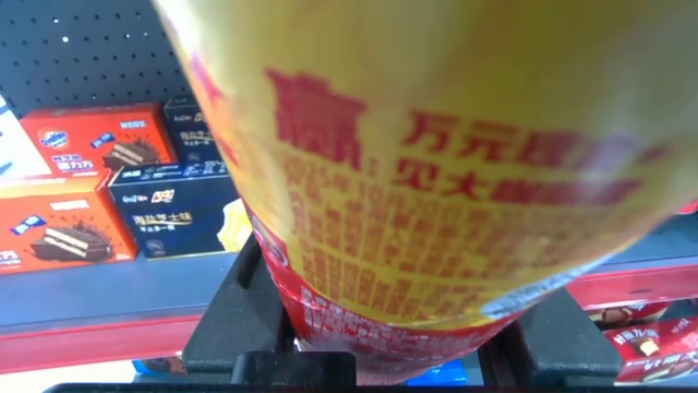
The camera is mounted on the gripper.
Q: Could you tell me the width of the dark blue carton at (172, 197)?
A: 100 millimetres
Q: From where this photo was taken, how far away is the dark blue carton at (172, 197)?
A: 346 millimetres
